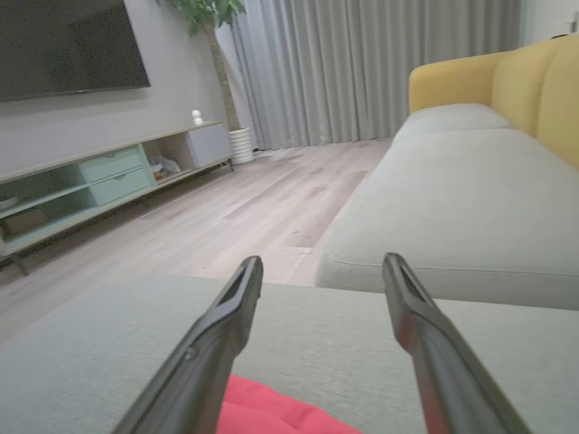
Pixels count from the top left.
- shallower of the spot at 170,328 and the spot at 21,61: spot at 170,328
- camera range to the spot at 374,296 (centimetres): 36
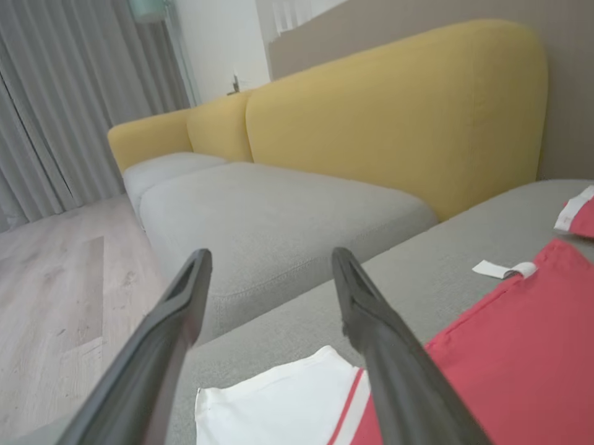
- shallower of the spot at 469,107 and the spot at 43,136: spot at 469,107
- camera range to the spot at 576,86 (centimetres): 70
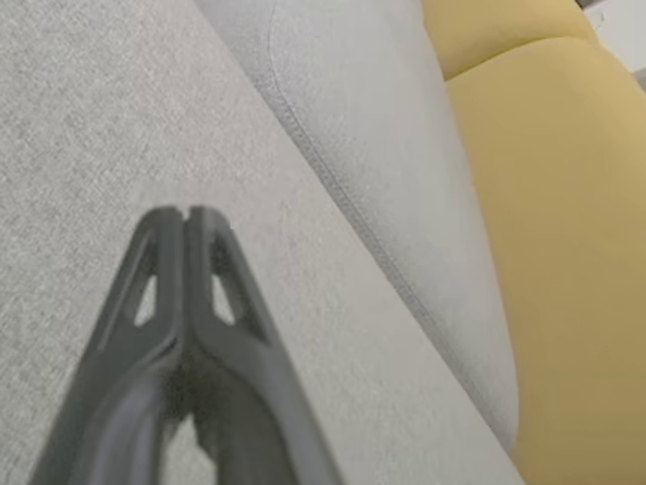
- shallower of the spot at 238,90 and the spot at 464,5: spot at 238,90
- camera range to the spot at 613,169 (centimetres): 122
